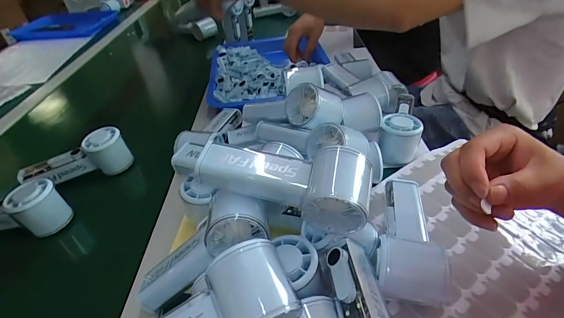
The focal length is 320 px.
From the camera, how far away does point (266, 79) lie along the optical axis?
63.6cm

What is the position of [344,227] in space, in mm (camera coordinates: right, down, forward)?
(53, 58, 268)

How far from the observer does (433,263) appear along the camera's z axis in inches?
11.09

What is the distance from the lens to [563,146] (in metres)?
1.310

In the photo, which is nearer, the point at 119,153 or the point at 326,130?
the point at 326,130

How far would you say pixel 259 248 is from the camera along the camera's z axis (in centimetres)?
23.3

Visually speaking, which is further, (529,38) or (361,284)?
(529,38)

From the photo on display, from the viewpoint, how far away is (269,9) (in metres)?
1.090

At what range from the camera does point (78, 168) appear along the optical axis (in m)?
0.491

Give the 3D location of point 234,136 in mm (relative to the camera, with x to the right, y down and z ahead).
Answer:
(-77, -36, 506)

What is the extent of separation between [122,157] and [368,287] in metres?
0.434

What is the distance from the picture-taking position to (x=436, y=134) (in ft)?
2.290

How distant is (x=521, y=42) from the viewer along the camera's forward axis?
0.509m

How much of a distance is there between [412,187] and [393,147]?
0.257 feet

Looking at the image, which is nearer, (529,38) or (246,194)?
(246,194)

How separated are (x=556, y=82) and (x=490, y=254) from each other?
464 mm

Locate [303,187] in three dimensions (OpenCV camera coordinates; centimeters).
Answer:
(1.8, 2.4, 26.4)

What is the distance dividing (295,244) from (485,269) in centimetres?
19.9

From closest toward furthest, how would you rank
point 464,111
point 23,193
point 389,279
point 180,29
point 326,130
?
point 389,279
point 326,130
point 23,193
point 464,111
point 180,29

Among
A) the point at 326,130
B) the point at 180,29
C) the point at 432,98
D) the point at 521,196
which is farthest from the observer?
the point at 180,29

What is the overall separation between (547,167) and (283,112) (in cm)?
28.3

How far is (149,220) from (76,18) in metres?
1.338

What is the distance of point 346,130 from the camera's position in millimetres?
365
